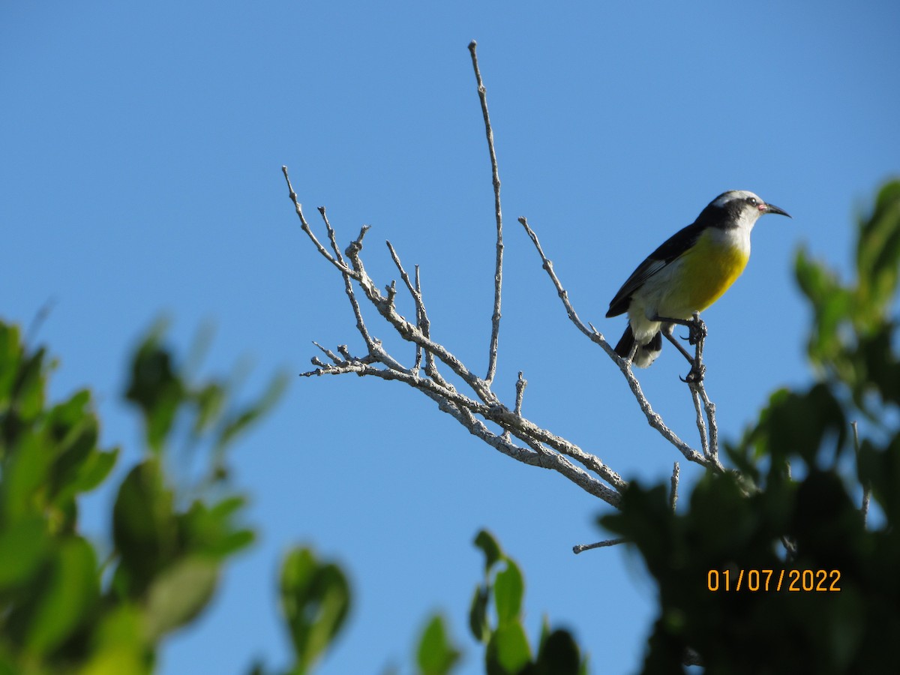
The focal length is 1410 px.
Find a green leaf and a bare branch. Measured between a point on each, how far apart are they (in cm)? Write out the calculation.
Green leaf: at (145, 526), depth ≈ 43.4 cm
Bare branch: at (499, 220), depth ≈ 78.8 cm
Offset in the image plane ≈ 17.3 cm
Depth offset = 78.8 - 43.4 = 35.4 cm
Total distance = √(offset in the image plane² + depth offset²) = √(17.3² + 35.4²) = 39.4 cm
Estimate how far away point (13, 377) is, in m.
0.463
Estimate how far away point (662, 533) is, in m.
0.466
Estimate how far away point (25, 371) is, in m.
0.463
